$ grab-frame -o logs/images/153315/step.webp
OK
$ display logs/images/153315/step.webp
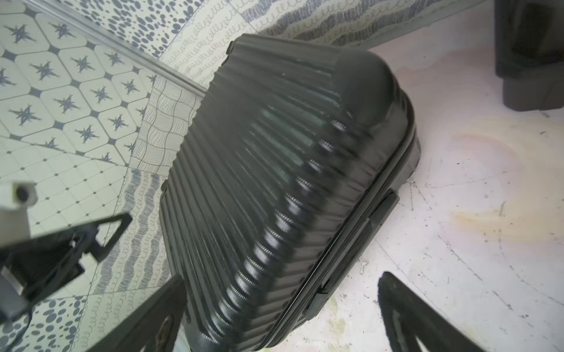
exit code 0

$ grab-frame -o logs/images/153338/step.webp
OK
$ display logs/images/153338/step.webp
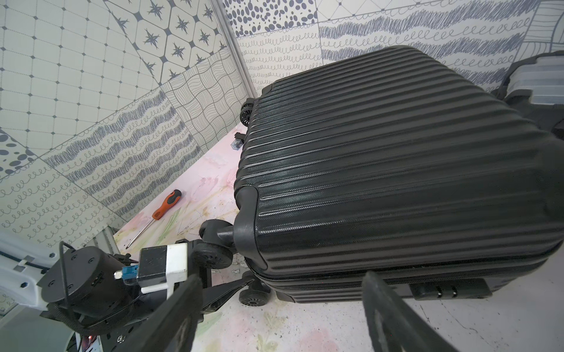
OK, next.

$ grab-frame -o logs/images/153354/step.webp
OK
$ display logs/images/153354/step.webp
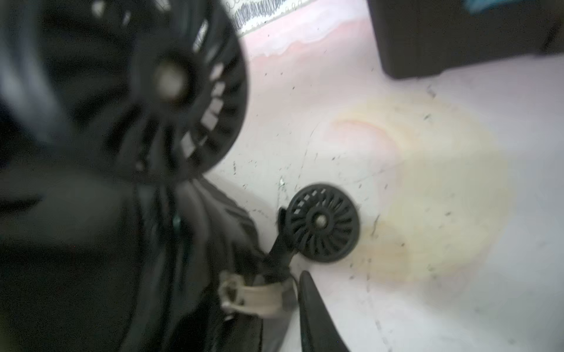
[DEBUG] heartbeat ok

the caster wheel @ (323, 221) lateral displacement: Right 3 centimetres.
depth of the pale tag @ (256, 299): 8 centimetres.
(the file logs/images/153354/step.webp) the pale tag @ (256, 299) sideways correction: Left 1 centimetre.
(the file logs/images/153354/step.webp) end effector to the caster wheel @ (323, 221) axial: 6 centimetres.
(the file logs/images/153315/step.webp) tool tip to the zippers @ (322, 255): 15 centimetres.
